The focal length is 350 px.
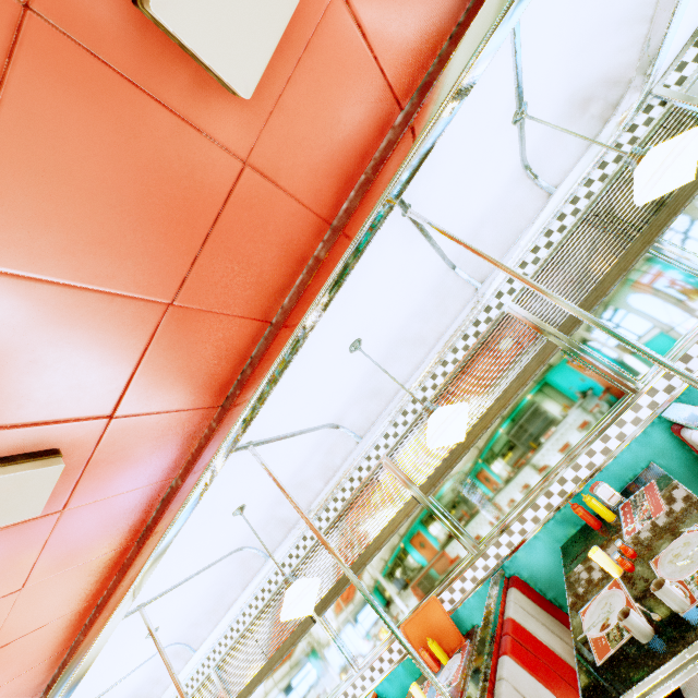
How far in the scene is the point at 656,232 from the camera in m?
2.77

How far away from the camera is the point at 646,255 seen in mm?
2846

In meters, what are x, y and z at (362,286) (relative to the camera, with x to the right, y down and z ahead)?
(0.09, -0.43, 2.37)

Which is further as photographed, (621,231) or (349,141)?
(621,231)

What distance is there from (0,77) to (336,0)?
1063 millimetres

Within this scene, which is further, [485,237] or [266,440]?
[485,237]

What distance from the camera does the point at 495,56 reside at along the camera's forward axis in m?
1.85

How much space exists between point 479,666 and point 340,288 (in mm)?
2461

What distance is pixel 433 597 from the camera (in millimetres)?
3389

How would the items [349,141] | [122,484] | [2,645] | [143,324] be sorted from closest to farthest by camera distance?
[143,324]
[349,141]
[122,484]
[2,645]

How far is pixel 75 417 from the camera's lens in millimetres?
1559

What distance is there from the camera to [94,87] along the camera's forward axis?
3.07ft

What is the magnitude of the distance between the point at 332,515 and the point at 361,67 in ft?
13.2

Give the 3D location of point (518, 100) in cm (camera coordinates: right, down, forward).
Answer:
(109, -160, 225)

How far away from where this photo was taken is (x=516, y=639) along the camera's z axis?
7.84 feet

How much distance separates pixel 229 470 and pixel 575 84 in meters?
4.01

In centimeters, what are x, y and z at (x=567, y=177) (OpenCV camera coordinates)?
(188, -148, 300)

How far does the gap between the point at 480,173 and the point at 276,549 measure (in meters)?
4.46

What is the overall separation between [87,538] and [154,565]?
25.1 inches

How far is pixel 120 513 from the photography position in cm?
224

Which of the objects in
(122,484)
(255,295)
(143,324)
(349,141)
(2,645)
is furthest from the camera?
(2,645)

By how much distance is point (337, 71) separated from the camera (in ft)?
4.61

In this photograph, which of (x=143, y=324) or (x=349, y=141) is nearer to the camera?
(x=143, y=324)
